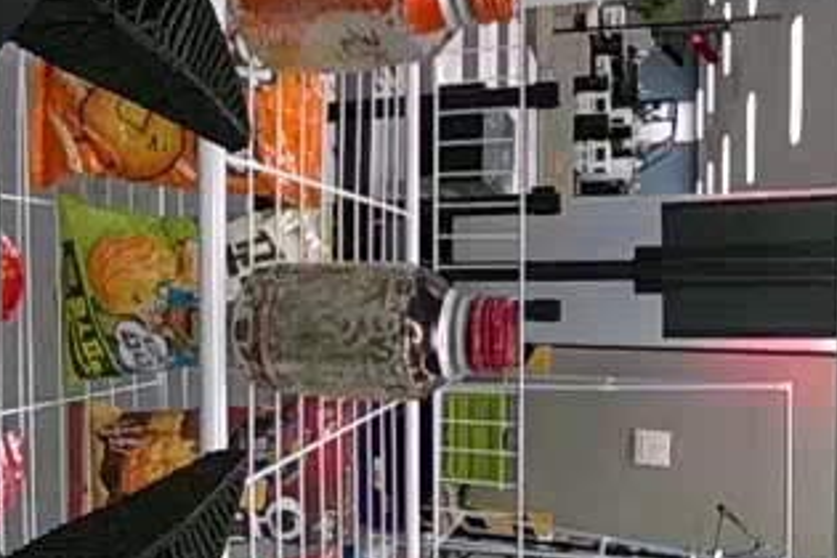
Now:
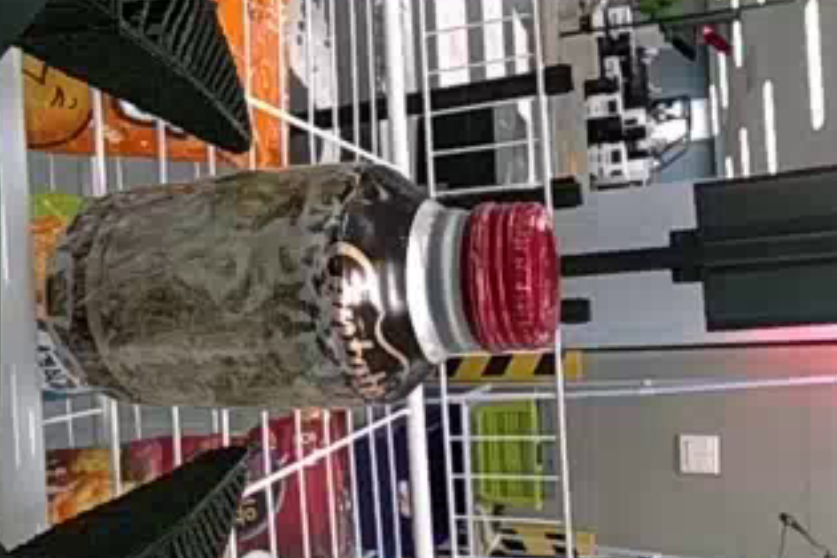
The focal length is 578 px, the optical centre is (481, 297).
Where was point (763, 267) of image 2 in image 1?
[715, 284]
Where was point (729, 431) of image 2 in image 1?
[681, 429]
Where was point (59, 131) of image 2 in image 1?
[151, 168]
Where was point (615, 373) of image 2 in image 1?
[580, 368]
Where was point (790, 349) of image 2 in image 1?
[741, 357]
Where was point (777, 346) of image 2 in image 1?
[729, 354]
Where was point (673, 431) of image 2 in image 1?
[630, 425]
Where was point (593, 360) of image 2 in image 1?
[560, 355]
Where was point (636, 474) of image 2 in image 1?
[593, 463]
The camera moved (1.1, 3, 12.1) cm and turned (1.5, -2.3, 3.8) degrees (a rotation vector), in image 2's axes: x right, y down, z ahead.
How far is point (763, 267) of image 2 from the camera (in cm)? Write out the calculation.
In image 1: (715, 284)
Lens distortion: small
With the camera's turn undone = (715, 284) rotated by (-1.5, 2.3, -3.8) degrees = (741, 283)
Shift in x = 741 - 763 = -22 px
Pixels from centre = 741 - 481 = 260 px
Depth = (focal length * move right - pixels from centre * move ahead) / shift = (578 * 1.1 - 260 * 12.1) / (-22) = (635.8 - 3146) / (-22) = -2510.2 / (-22) = 114.1 cm
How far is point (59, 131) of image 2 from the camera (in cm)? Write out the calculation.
In image 1: (151, 168)
Lens distortion: small
With the camera's turn undone = (151, 168) rotated by (-1.5, 2.3, -3.8) degrees = (176, 207)
Shift in x = 176 - 59 = 117 px
Pixels from centre = 176 - 481 = -305 px
Depth = (focal length * move right - pixels from centre * move ahead) / shift = (578 * 1.1 - (-305) * 12.1) / 117 = (635.8 - (-3690.5)) / 117 = 4326.3 / 117 = 37.0 cm
